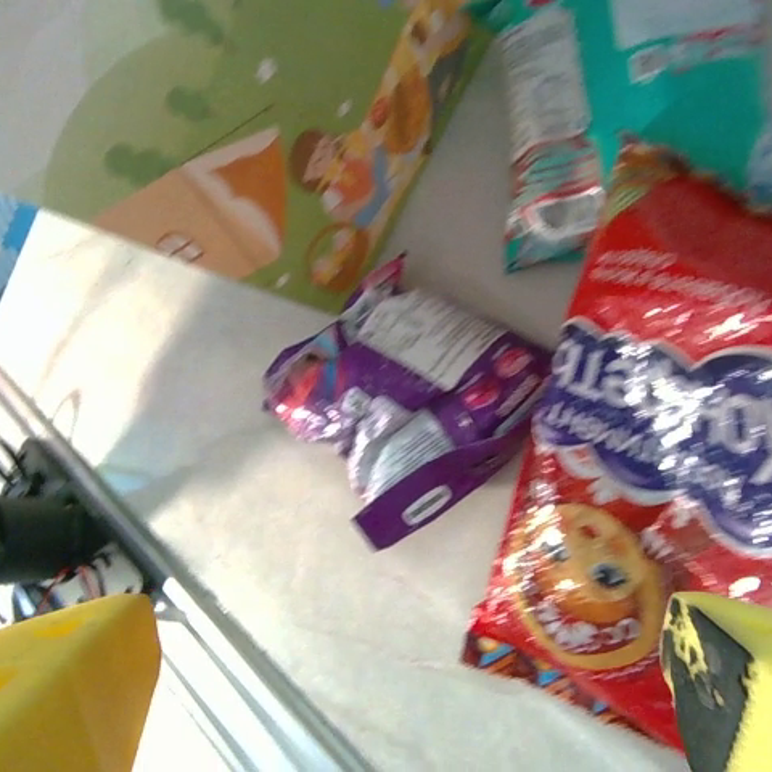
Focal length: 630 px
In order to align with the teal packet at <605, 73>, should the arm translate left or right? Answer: right
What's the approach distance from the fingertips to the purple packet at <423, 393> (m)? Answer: about 0.194 m
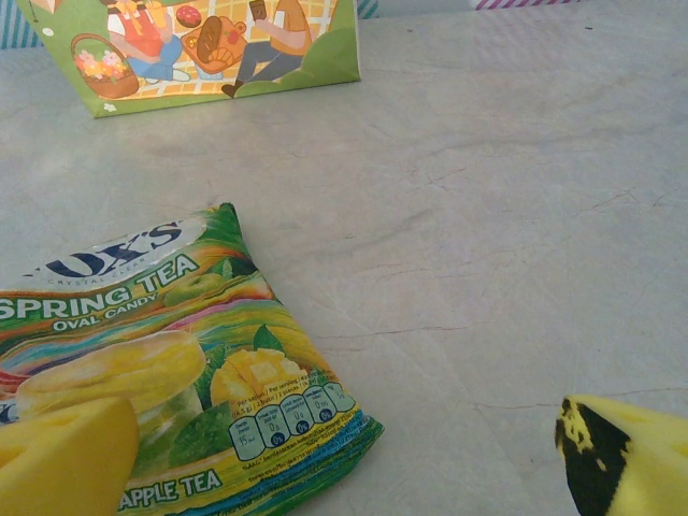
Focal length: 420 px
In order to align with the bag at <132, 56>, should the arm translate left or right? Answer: left
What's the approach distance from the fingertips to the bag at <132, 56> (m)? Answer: about 0.245 m
